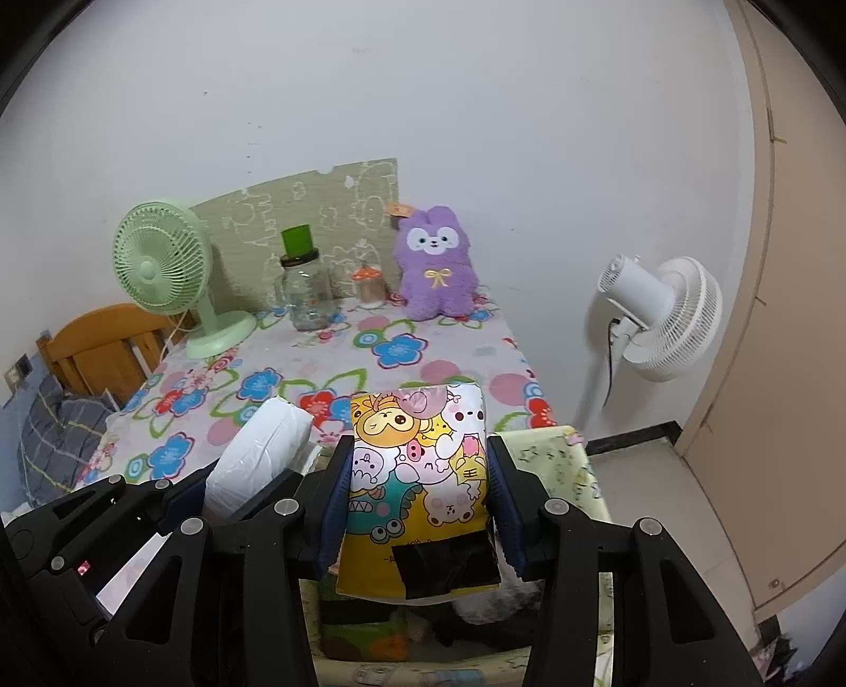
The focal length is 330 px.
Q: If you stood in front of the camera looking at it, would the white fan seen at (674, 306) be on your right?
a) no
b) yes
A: a) no
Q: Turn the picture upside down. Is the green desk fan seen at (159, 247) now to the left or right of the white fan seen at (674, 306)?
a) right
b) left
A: a) right
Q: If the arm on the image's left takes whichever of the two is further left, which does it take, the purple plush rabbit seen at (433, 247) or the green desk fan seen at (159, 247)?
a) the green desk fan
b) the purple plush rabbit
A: a) the green desk fan
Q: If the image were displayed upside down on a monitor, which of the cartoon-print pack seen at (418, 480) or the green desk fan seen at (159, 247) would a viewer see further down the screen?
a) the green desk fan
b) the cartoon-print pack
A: a) the green desk fan
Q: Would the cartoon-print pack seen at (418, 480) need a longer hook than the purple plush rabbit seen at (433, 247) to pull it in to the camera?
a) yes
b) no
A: b) no
